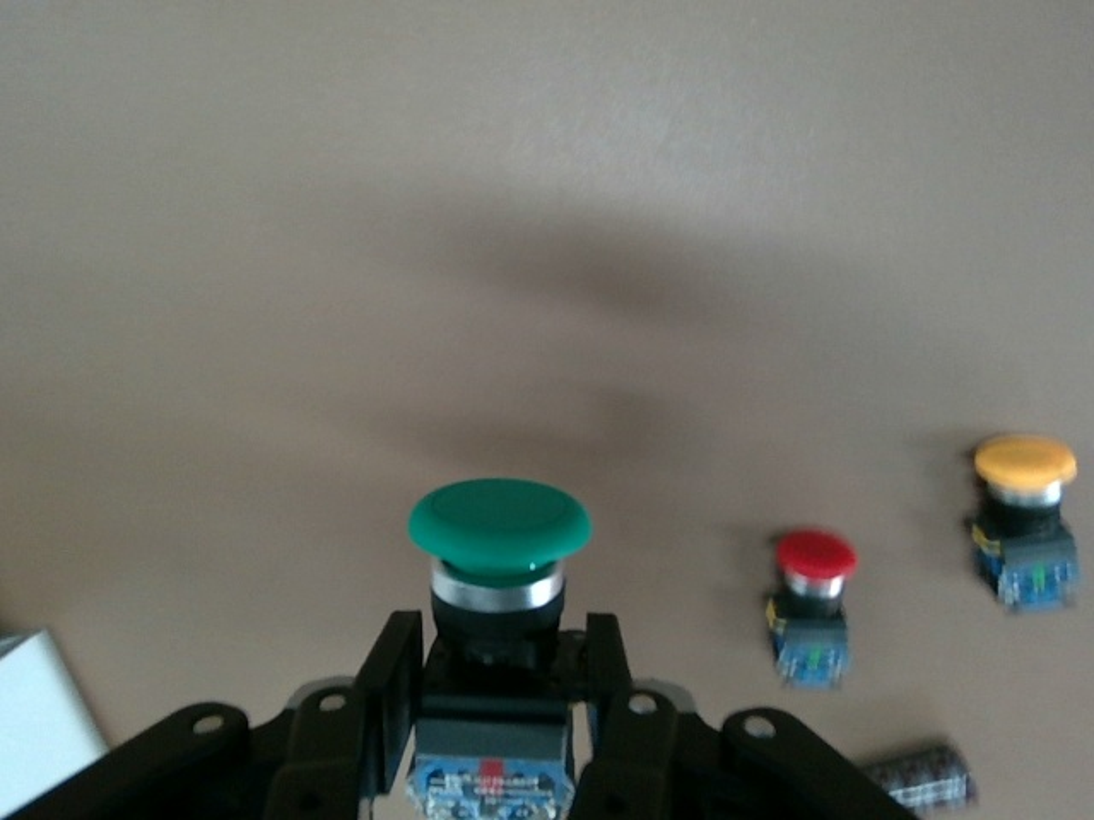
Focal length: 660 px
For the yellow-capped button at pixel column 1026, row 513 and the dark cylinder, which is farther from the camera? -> Of the yellow-capped button at pixel column 1026, row 513 and the dark cylinder, the camera is farther from the dark cylinder.
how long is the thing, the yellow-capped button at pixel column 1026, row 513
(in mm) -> Measured end to end, the yellow-capped button at pixel column 1026, row 513 is approximately 86 millimeters.
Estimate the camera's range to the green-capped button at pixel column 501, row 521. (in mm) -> In camera coordinates, the green-capped button at pixel column 501, row 521 has a depth of 153 millimeters.
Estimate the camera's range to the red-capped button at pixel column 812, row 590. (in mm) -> Looking through the camera, the red-capped button at pixel column 812, row 590 is about 332 millimeters away.
